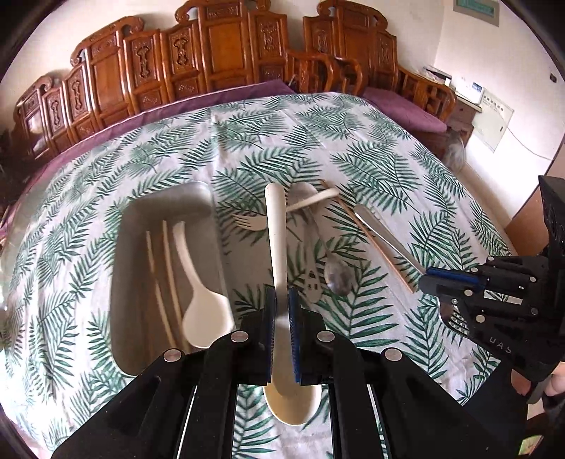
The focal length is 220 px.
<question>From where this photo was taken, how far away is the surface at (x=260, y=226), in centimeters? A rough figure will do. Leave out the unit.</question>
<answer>27</answer>
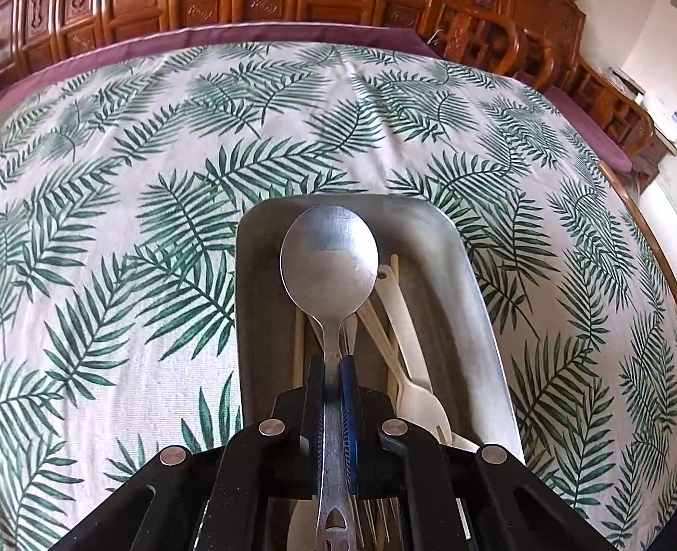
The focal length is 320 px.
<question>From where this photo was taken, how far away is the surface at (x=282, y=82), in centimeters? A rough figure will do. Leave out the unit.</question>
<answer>34</answer>
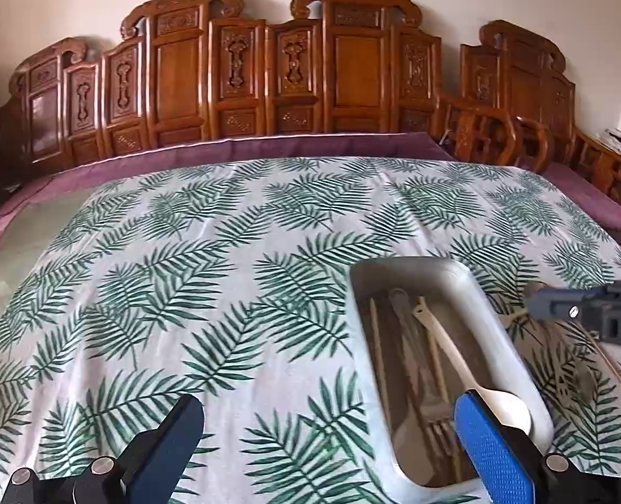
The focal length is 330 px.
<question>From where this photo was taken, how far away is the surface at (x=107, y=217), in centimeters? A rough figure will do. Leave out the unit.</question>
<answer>51</answer>
